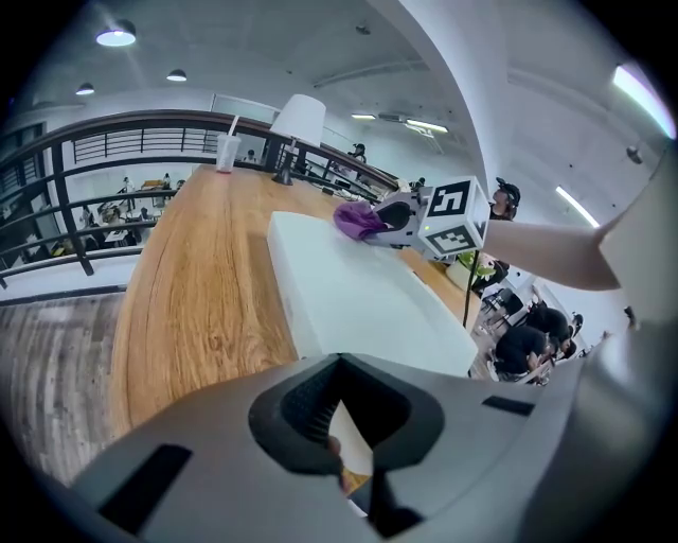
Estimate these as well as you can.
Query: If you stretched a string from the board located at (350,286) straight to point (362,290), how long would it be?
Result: 16 millimeters
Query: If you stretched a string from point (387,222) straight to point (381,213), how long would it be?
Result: 23 millimeters
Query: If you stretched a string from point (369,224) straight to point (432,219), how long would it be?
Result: 113 millimeters
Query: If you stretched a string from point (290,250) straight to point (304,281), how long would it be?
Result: 45 millimeters
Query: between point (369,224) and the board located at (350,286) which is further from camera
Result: point (369,224)
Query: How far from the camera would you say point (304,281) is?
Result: 151 millimeters
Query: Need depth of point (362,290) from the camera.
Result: 173 millimeters
